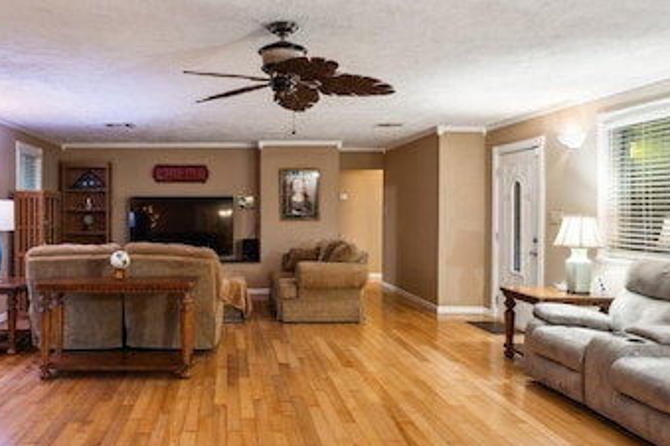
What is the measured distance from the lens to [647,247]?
534cm

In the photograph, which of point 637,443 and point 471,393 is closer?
point 637,443

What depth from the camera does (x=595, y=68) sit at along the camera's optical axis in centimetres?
480

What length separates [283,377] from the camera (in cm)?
462

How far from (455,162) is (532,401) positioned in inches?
159

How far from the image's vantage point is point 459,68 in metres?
4.63

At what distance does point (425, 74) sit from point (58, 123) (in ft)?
15.0

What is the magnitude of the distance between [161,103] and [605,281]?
459 cm

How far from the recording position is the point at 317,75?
3306 mm

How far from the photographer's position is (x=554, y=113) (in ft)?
21.2

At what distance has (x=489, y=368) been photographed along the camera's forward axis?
529 cm

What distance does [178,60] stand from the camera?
3958mm

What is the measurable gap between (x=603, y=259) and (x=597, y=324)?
3.71 feet

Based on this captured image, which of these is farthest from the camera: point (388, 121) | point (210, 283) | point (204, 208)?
point (204, 208)

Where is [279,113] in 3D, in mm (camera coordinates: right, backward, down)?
(-674, -6418, -1263)

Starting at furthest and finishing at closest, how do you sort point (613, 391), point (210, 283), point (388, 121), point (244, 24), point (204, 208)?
point (204, 208) > point (388, 121) > point (210, 283) > point (613, 391) > point (244, 24)

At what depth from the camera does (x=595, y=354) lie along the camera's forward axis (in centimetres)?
408

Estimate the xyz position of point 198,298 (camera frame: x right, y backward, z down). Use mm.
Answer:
(-1277, -5040, 699)

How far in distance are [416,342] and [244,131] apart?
145 inches

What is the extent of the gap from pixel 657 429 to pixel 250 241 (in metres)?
6.53

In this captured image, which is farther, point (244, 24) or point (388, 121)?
point (388, 121)

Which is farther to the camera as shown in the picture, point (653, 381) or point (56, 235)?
point (56, 235)

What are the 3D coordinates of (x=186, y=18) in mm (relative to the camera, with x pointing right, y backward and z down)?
(-859, -3094, -1173)
